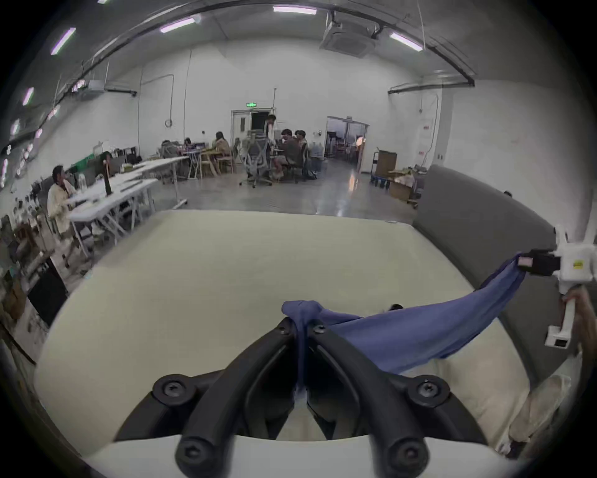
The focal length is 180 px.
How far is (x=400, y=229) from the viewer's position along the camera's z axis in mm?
1133

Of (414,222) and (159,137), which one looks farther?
(159,137)

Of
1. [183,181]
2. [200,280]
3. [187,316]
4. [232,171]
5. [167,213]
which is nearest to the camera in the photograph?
[187,316]

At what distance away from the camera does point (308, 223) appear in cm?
105.5

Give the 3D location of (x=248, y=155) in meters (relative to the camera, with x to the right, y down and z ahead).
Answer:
(-0.986, -1.644, 3.110)

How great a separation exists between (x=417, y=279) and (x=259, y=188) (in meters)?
3.33

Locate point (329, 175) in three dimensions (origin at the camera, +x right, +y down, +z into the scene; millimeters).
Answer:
(986, -2060, 5385)

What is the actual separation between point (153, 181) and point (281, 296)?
3.733 ft

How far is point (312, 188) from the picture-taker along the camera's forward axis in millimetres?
3790

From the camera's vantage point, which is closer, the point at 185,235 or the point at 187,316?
the point at 187,316

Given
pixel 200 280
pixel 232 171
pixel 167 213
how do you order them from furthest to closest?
pixel 232 171 > pixel 167 213 > pixel 200 280

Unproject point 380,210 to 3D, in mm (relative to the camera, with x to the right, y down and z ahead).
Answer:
(1566, -560, 3150)

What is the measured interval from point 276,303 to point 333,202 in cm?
283.6

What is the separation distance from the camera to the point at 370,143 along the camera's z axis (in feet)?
20.23

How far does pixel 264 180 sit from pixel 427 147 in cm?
678.1

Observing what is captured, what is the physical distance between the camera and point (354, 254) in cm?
82.0

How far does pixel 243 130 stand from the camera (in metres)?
5.54

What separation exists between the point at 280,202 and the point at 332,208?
0.87m

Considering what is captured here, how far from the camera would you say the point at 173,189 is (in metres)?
3.15

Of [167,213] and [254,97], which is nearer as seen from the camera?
[167,213]

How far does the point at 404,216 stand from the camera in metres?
3.08

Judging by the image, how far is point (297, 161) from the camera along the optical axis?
380.6 cm

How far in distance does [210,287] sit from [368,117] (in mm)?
7697
